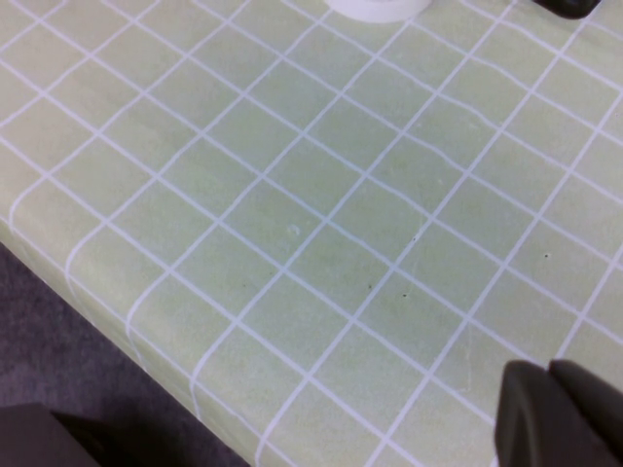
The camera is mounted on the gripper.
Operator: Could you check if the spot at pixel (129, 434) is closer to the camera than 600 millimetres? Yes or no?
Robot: no
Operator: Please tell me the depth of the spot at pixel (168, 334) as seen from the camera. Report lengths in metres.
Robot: around 0.312 metres
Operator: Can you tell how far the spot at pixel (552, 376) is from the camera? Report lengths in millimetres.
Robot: around 107 millimetres
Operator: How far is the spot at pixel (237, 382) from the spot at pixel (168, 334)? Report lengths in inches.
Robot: around 1.8 inches
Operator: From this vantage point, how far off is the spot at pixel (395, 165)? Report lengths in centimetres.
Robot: around 36.1 centimetres
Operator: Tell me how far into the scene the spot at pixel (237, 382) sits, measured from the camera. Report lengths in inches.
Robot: around 11.9 inches
